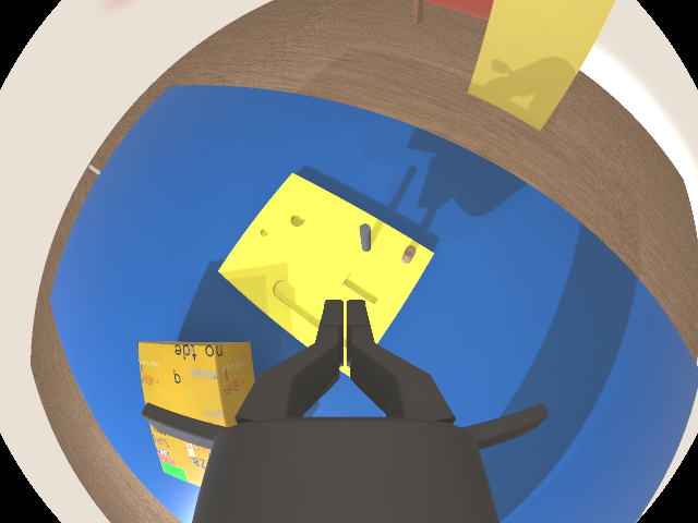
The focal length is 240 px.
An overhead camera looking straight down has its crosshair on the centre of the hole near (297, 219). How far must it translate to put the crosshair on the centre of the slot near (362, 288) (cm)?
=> 7.5
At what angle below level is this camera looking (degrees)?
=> 74
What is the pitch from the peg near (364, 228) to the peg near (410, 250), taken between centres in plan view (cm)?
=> 3.1
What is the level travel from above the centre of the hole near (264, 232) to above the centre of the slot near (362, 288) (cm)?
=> 9.2
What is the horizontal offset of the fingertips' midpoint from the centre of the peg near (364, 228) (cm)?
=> 5.6
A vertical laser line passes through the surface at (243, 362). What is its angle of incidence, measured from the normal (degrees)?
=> 90
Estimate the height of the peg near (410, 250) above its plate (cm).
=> 2.2
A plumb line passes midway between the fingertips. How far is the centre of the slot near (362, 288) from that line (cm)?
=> 2.5
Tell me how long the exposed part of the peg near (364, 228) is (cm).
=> 3.6
